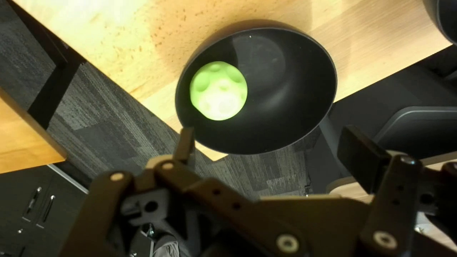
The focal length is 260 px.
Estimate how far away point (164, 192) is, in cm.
10.1
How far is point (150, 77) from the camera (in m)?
0.315
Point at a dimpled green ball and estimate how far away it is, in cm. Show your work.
Location: (219, 91)
Endpoints: (198, 71), (240, 110)
Size in pixels = √((240 - 198)² + (110 - 71)²) = 57 px
Real size ≈ 6.1 cm
Depth = focal length · real size / size in pixels = 260 · 6.1 / 57 = 27.8 cm
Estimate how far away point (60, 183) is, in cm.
154.9
